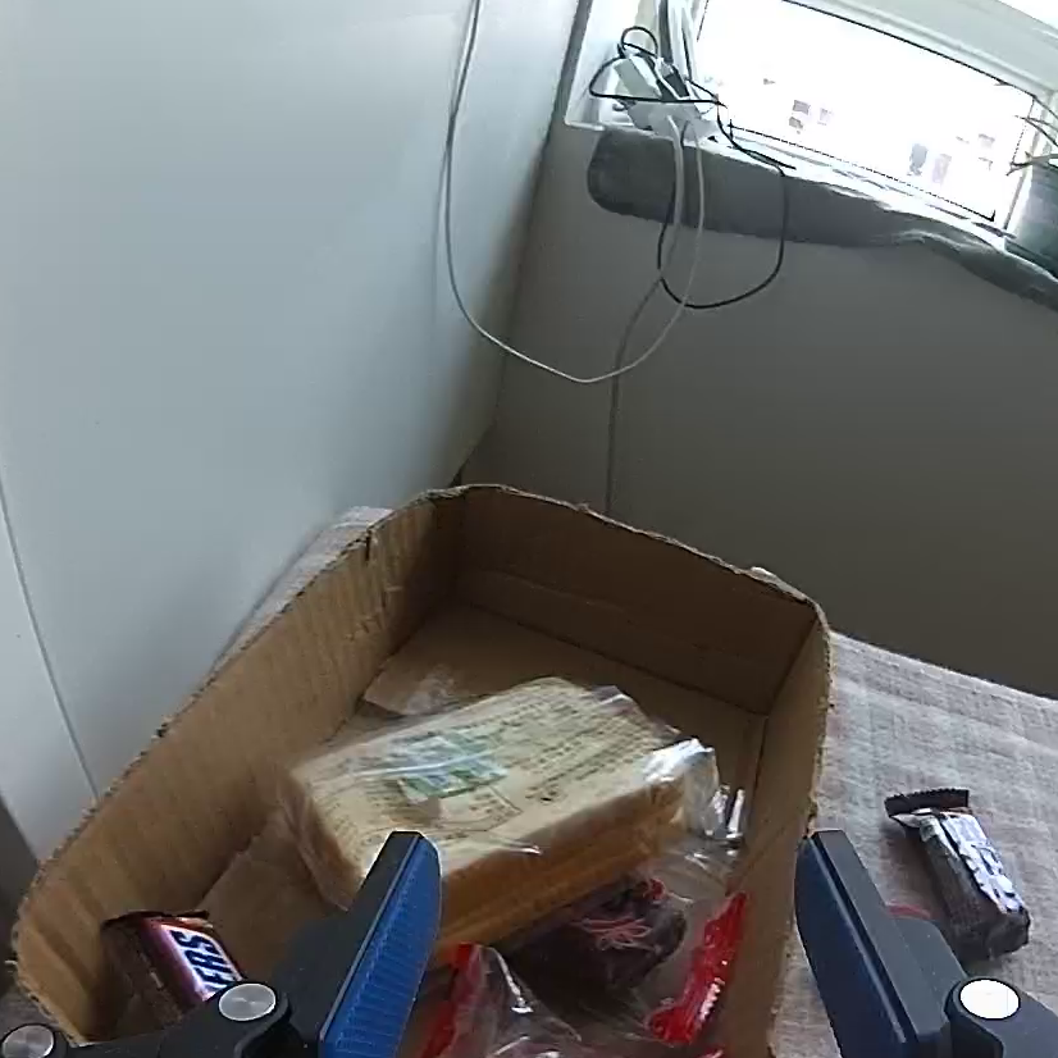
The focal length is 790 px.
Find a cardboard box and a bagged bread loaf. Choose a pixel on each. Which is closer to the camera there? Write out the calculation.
Cardboard box: at (479, 587), depth ≈ 34.7 cm
Bagged bread loaf: at (543, 789), depth ≈ 20.9 cm
Depths: 20.9 < 34.7
Answer: bagged bread loaf
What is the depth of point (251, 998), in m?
0.075
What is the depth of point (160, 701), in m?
0.268
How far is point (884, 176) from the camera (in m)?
1.196
